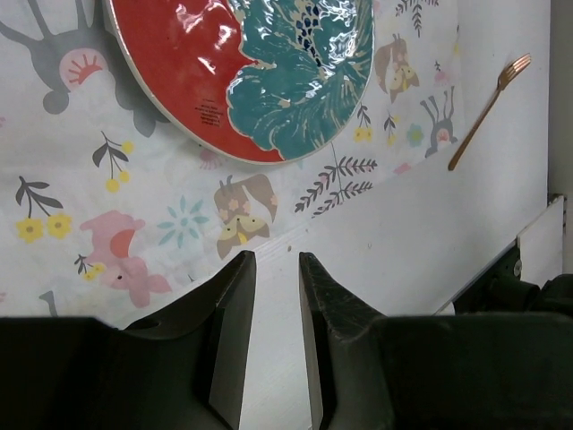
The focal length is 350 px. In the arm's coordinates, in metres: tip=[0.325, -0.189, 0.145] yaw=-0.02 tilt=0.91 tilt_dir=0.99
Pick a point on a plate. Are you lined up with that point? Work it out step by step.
Plate: at (261, 78)
Where the gripper would land if lowered vertically: (181, 220)
Error right in the image ~ 0.064 m
Error up in the image ~ 0.104 m
Image right, in the arm's axes = (cos(yaw), sin(yaw)) = (cos(-0.02), sin(-0.02)) = (1.000, -0.020)
Image up, in the arm's axes = (-sin(yaw), cos(yaw)) = (0.020, 1.000)
Move = error right * image right + error up * image up = 0.064 * (1.000, -0.020) + 0.104 * (0.020, 1.000) = (0.066, 0.103) m
Target = tip + move = (0.325, -0.189) + (0.066, 0.103) = (0.391, -0.086) m
Length of the move = sqrt(0.066**2 + 0.103**2) = 0.122 m
Lined up (within 0.02 m)? 0.122 >= 0.02, so no
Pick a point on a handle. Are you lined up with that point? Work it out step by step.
Handle: at (460, 151)
Where the gripper would land if lowered vertically: (181, 220)
Error right in the image ~ 0.373 m
Error up in the image ~ 0.055 m
Image right, in the arm's axes = (cos(yaw), sin(yaw)) = (cos(-0.02), sin(-0.02)) = (1.000, -0.020)
Image up, in the arm's axes = (-sin(yaw), cos(yaw)) = (0.020, 1.000)
Move = error right * image right + error up * image up = 0.373 * (1.000, -0.020) + 0.055 * (0.020, 1.000) = (0.374, 0.048) m
Target = tip + move = (0.325, -0.189) + (0.374, 0.048) = (0.699, -0.141) m
Length of the move = sqrt(0.374**2 + 0.048**2) = 0.377 m
Lined up (within 0.02 m)? 0.377 >= 0.02, so no
